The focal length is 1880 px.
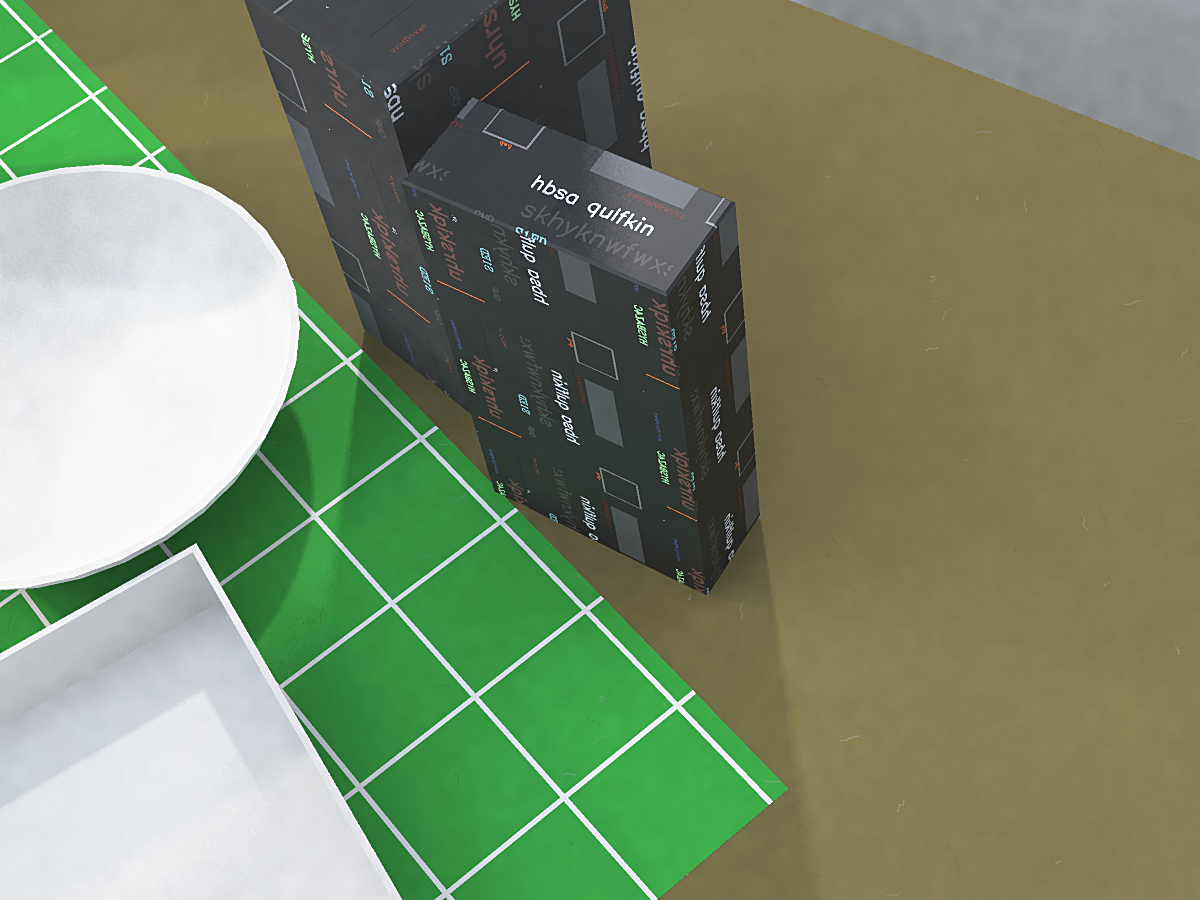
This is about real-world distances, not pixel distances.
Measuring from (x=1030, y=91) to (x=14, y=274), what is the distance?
1.650ft

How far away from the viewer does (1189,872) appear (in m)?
0.564

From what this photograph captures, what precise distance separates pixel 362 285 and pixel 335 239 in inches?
0.84

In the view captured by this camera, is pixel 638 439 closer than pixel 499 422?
Yes

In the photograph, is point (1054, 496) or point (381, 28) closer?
point (381, 28)

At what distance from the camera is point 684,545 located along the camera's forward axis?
2.003 ft

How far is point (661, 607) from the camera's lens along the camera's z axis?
633mm

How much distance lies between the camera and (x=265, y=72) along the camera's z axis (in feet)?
2.596

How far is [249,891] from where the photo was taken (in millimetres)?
591

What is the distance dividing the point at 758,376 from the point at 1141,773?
7.63 inches

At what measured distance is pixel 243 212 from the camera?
2.267ft

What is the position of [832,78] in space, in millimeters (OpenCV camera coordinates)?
(93, -149, 754)

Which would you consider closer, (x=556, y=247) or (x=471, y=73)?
(x=556, y=247)

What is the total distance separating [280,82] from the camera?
595 millimetres

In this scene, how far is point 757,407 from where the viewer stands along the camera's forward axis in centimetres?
67.2

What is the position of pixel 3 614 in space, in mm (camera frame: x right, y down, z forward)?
(-209, 58, 660)
